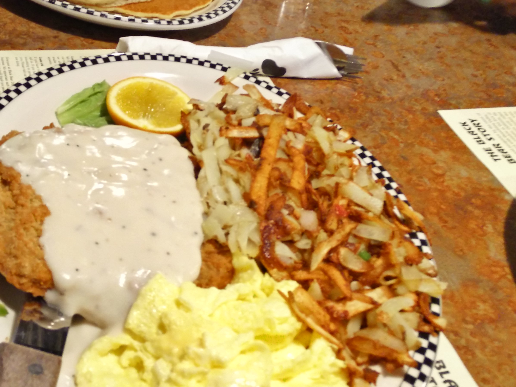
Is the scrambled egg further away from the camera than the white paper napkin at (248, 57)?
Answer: No.
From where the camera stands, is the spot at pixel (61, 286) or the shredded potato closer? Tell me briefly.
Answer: the spot at pixel (61, 286)
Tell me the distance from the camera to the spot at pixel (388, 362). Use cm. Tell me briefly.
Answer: Around 42.8 centimeters.
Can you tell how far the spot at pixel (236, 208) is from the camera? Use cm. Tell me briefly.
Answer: 48.4 centimeters, roughly.
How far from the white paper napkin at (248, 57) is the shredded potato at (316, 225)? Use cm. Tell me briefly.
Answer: approx 22.0 centimeters
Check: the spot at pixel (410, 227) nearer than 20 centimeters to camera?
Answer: No.
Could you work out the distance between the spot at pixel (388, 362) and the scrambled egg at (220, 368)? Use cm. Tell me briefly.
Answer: About 9.2 centimeters apart.
